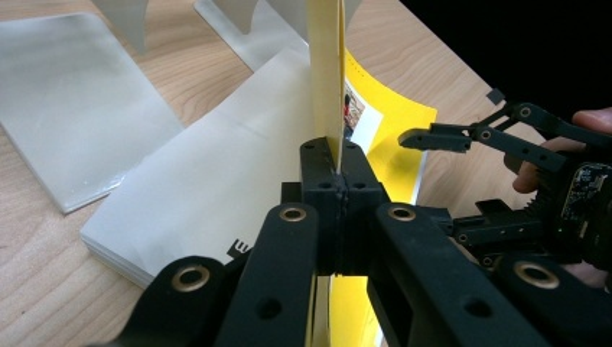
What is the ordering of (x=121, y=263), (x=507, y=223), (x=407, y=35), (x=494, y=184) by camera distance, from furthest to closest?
(x=407, y=35) → (x=494, y=184) → (x=507, y=223) → (x=121, y=263)

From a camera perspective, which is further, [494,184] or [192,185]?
[494,184]

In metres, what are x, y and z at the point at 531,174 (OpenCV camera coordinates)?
(0.171, 0.000, 0.235)

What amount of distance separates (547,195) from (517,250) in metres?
0.038

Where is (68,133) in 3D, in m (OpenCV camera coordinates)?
(-0.136, -0.023, 0.178)

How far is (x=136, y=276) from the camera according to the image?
158 mm

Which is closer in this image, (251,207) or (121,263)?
(121,263)

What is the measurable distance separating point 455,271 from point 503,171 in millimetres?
366

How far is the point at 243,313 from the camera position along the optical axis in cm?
4.9

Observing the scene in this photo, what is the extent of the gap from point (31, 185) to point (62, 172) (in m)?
0.014

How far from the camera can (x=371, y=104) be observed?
24.8 centimetres

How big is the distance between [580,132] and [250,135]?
0.663 feet

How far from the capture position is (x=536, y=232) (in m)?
0.186

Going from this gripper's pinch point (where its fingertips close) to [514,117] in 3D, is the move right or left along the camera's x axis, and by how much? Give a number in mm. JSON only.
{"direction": "right", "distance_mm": 108}

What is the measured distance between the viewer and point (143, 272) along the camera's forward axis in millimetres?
160

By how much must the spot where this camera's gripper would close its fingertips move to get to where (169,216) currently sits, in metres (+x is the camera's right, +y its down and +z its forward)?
(-0.089, 0.022, 0.069)

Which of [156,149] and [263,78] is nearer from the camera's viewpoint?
[156,149]

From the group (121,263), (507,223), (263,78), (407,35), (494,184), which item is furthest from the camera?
(407,35)

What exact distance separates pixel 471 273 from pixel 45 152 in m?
0.206

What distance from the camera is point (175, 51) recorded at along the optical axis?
0.804 feet

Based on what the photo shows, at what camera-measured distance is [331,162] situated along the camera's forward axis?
4.28 inches

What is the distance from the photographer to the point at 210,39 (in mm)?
269

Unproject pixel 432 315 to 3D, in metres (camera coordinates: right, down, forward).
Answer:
(0.020, 0.023, 0.051)

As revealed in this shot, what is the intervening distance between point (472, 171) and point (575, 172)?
0.555ft

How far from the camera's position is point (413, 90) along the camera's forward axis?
370 millimetres

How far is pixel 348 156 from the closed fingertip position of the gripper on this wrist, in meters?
0.010

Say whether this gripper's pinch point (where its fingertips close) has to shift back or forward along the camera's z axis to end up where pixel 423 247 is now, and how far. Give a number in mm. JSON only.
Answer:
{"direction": "back", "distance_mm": 47}
